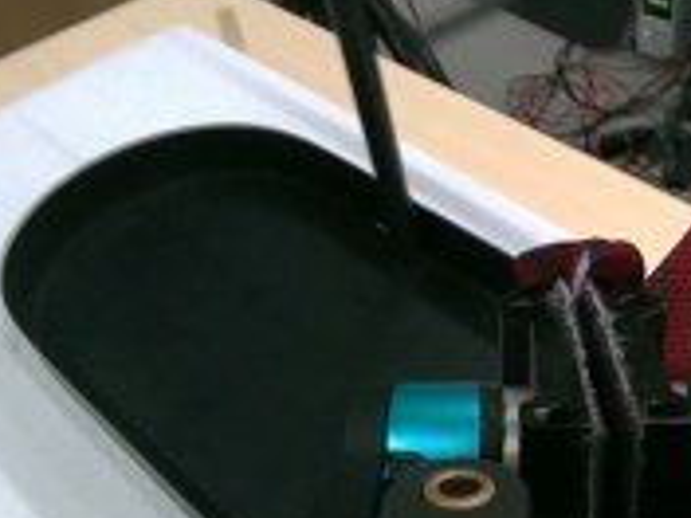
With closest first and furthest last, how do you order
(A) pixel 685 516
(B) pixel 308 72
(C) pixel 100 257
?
(A) pixel 685 516 → (C) pixel 100 257 → (B) pixel 308 72

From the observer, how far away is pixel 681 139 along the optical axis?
141.8 cm

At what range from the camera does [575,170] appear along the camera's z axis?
1.497ft

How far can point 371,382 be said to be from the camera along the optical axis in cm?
34.7

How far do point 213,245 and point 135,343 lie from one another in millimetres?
64

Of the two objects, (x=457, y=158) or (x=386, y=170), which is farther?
(x=457, y=158)

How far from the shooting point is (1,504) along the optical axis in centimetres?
33.7

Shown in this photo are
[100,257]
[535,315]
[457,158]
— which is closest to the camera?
[535,315]

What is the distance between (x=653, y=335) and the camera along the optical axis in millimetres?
92

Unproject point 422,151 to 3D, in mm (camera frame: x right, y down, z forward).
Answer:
(45, -61, 489)

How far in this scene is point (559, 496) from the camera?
0.08 meters

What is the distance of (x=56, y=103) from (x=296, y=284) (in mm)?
237

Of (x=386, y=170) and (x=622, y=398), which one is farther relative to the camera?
(x=386, y=170)

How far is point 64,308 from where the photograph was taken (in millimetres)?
413

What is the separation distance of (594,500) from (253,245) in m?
0.35

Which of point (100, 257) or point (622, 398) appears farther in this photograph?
point (100, 257)

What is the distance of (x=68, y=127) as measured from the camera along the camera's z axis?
0.53 m

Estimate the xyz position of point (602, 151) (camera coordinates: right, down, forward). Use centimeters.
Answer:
(45.0, -19.0, 145.6)

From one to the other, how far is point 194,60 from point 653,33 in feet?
4.34

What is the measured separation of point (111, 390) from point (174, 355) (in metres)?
0.03

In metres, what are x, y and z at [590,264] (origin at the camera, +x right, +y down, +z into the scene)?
(0.036, 0.001, 0.121)

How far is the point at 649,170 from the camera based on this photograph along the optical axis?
139.4 cm

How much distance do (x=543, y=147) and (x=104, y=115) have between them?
256 millimetres
